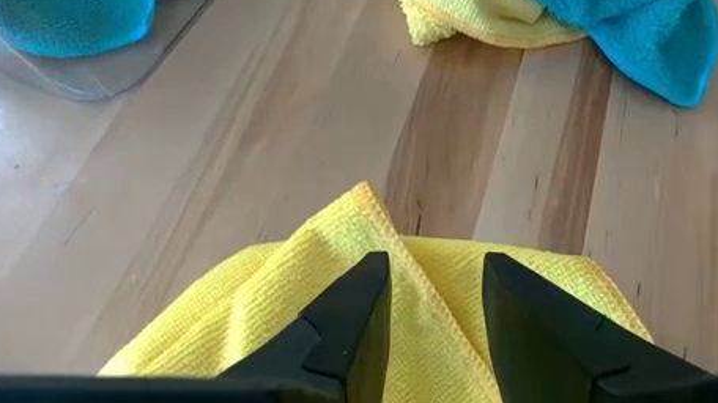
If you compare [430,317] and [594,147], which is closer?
[430,317]

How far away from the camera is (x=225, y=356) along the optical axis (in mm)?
157

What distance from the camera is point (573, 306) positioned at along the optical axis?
7.6 cm

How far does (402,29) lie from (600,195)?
0.419 ft

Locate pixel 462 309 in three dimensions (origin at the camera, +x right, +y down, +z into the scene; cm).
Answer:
(3.5, 3.7, 17.3)

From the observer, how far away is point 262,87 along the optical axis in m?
0.250

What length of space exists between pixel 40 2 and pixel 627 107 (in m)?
0.271

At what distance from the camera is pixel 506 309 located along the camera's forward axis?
85 mm

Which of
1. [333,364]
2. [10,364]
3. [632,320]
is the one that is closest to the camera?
[333,364]

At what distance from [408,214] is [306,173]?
0.161ft

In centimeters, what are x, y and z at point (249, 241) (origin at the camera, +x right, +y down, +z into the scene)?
(-4.5, 1.6, 21.5)

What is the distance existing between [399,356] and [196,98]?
0.159 meters

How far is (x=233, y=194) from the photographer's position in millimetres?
225

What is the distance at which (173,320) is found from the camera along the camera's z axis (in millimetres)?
177

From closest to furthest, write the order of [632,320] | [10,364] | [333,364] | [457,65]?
[333,364]
[632,320]
[10,364]
[457,65]

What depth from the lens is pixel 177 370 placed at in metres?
0.156

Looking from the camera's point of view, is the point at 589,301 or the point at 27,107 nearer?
the point at 589,301

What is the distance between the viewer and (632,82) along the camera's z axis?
233 millimetres

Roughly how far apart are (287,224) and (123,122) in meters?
0.099

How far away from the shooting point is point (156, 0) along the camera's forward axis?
0.924ft

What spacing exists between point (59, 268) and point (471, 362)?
169 millimetres

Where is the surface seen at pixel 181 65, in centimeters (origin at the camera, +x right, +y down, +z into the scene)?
(-8.8, -6.8, 26.1)

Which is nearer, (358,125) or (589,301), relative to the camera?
(589,301)
